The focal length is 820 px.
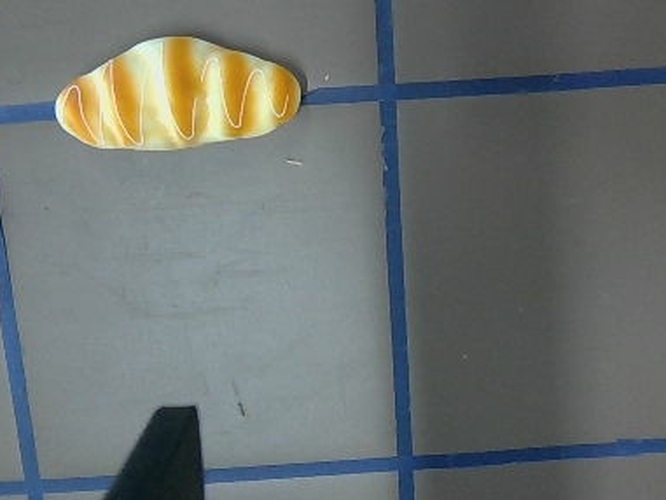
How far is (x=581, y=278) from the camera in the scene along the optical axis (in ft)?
1.648

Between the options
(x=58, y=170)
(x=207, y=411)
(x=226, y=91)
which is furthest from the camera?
(x=207, y=411)

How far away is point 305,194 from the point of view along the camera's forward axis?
0.497 meters

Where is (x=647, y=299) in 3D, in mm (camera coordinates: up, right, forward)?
(-31, 198, 504)

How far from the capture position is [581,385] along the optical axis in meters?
0.519

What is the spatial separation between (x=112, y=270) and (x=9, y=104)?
11.5 centimetres

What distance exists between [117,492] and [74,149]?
411 millimetres

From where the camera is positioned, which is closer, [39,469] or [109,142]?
[109,142]

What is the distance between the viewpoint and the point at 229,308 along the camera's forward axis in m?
0.516

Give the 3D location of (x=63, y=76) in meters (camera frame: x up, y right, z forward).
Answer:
(0.102, -0.157, 0.486)

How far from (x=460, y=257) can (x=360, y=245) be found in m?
0.062

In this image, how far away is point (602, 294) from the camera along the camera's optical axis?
1.654ft

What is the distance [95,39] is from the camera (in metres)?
0.480

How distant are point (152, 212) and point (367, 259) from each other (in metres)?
0.133

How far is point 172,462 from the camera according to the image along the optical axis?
4.96 inches

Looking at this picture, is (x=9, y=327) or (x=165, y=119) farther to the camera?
(x=9, y=327)

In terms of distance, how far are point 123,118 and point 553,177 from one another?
25.3 centimetres

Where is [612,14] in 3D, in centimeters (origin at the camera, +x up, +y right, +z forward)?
(13.7, 16.3, 46.4)

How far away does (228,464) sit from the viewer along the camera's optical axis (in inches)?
21.30

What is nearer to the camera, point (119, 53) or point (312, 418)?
point (119, 53)

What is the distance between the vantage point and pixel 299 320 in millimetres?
516

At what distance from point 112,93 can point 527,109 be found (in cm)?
23.8

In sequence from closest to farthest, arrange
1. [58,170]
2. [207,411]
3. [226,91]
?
[226,91] < [58,170] < [207,411]
